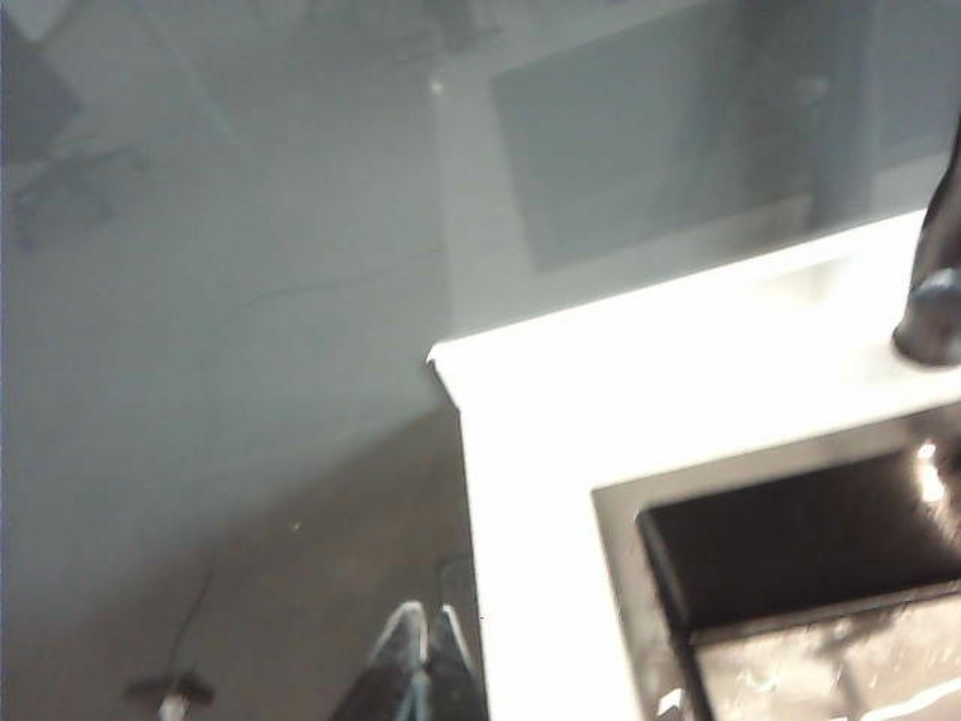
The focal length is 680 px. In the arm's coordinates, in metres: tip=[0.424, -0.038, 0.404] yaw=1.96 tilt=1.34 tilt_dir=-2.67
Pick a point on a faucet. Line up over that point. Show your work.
Faucet: at (928, 329)
Where the gripper would land: below the image
Offset right in the image: about 0.208 m
Offset up in the image: about 0.285 m
Image right, in the arm's axes = (cos(yaw), sin(yaw)) = (cos(1.96), sin(1.96)) = (-0.379, 0.925)
Image up, in the arm's axes = (-sin(yaw), cos(yaw)) = (-0.925, -0.379)
Move = offset right * image right + offset up * image up = 0.208 * (-0.379, 0.925) + 0.285 * (-0.925, -0.379) = (-0.342, 0.084) m
Target = tip + move = (0.424, -0.038) + (-0.342, 0.084) = (0.082, 0.046) m
Length of the move = sqrt((-0.342)^2 + 0.084^2) = 0.352 m
Lined up already (within 0.02 m)? 0.352 >= 0.02, so no
